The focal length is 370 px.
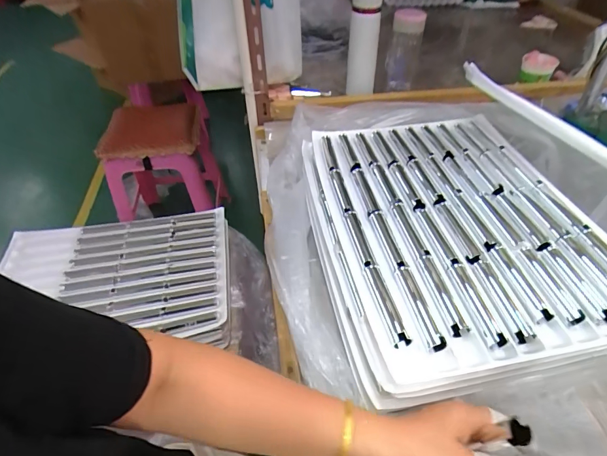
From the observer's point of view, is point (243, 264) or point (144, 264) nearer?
point (144, 264)

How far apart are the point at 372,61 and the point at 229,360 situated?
0.798 meters

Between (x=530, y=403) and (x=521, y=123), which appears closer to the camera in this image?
(x=530, y=403)

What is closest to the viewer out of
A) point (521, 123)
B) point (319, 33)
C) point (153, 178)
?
point (521, 123)

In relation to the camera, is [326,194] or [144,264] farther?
[144,264]

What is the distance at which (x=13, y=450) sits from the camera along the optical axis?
20.6 cm

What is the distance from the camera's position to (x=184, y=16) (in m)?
0.671

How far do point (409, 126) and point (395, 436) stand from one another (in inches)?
19.31

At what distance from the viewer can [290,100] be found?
2.775 ft

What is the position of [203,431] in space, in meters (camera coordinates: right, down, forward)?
(-0.087, 0.177, 0.326)

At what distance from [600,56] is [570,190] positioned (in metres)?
0.386

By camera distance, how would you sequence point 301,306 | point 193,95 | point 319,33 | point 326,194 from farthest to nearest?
point 193,95, point 319,33, point 326,194, point 301,306

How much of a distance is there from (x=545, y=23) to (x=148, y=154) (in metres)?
1.472

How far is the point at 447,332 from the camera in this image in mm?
353

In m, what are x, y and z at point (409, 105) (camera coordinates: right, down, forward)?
(0.195, -0.225, 0.667)

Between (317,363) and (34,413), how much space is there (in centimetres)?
24.7

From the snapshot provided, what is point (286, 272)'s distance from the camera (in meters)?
0.474

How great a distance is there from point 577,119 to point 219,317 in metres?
0.861

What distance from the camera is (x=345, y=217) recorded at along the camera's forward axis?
0.469 meters

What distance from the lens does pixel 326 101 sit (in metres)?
0.853

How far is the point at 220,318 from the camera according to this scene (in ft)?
2.092

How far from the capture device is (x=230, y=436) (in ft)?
1.063

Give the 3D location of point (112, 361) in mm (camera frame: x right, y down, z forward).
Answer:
(-144, 101, 287)
